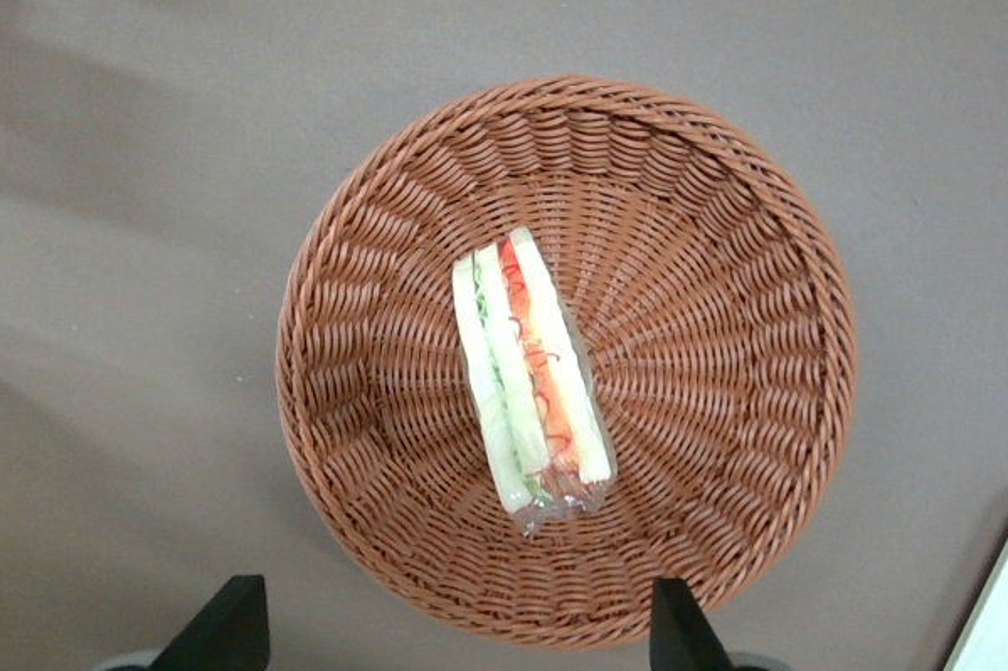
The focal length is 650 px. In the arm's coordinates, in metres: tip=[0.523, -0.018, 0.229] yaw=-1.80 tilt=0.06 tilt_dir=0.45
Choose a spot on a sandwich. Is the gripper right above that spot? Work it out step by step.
Sandwich: pixel (532, 380)
Where the gripper would land: (491, 477)
Gap right in the picture ≈ 0.017 m
Gap up in the picture ≈ 0.038 m
Picture right, in the arm's axes = (cos(yaw), sin(yaw)) = (cos(-1.80), sin(-1.80)) = (-0.227, -0.974)
Picture up, in the arm's axes = (-sin(yaw), cos(yaw)) = (0.974, -0.227)
Move = gap right * picture right + gap up * picture up = 0.017 * (-0.227, -0.974) + 0.038 * (0.974, -0.227) = (0.033, -0.025) m
New position = tip + move = (0.523, -0.018) + (0.033, -0.025) = (0.556, -0.043) m
Length of the move = sqrt(0.033^2 + (-0.025)^2) = 0.041 m
Lined up (within 0.02 m)? 0.041 >= 0.02, so no
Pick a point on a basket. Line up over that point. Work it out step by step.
Basket: pixel (727, 305)
Where the gripper would land: (491, 477)
Gap right in the picture ≈ 0.125 m
Gap up in the picture ≈ 0.068 m
Picture right, in the arm's axes = (cos(yaw), sin(yaw)) = (cos(-1.80), sin(-1.80)) = (-0.227, -0.974)
Picture up, in the arm's axes = (-sin(yaw), cos(yaw)) = (0.974, -0.227)
Move = gap right * picture right + gap up * picture up = 0.125 * (-0.227, -0.974) + 0.068 * (0.974, -0.227) = (0.038, -0.137) m
New position = tip + move = (0.523, -0.018) + (0.038, -0.137) = (0.561, -0.155) m
Length of the move = sqrt(0.038^2 + (-0.137)^2) = 0.142 m
Lined up already (within 0.02 m)? 0.142 >= 0.02, so no
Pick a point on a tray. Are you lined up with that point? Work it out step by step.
Tray: pixel (1007, 655)
Where the gripper would land: (491, 477)
Gap right in the picture ≈ 0.307 m
Gap up in the picture ≈ -0.148 m
Picture right, in the arm's axes = (cos(yaw), sin(yaw)) = (cos(-1.80), sin(-1.80)) = (-0.227, -0.974)
Picture up, in the arm's axes = (-sin(yaw), cos(yaw)) = (0.974, -0.227)
Move = gap right * picture right + gap up * picture up = 0.307 * (-0.227, -0.974) + (-0.148) * (0.974, -0.227) = (-0.214, -0.265) m
New position = tip + move = (0.523, -0.018) + (-0.214, -0.265) = (0.309, -0.283) m
Length of the move = sqrt((-0.214)^2 + (-0.265)^2) = 0.341 m
Lined up (within 0.02 m)? 0.341 >= 0.02, so no
